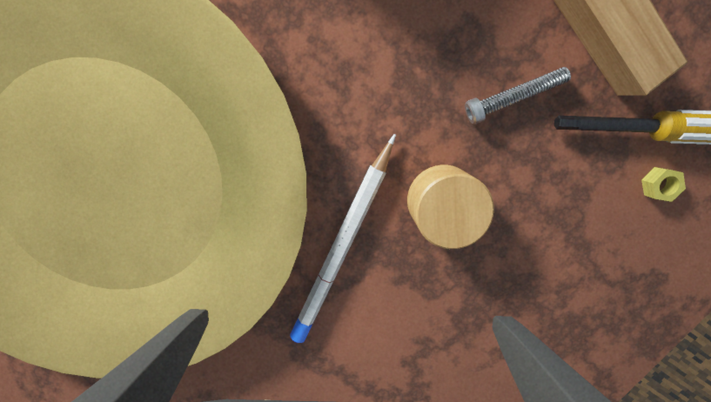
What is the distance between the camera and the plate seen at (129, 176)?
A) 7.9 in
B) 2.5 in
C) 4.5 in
A)
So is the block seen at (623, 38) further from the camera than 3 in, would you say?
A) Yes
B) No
A)
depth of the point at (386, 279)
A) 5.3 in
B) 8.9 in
B)
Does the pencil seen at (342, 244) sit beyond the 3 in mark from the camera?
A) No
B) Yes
B)
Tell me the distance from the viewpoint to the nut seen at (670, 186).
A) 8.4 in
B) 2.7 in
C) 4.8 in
A)
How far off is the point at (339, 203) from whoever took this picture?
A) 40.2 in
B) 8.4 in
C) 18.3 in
B)
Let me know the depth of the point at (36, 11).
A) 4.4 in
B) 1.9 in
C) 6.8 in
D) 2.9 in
C)
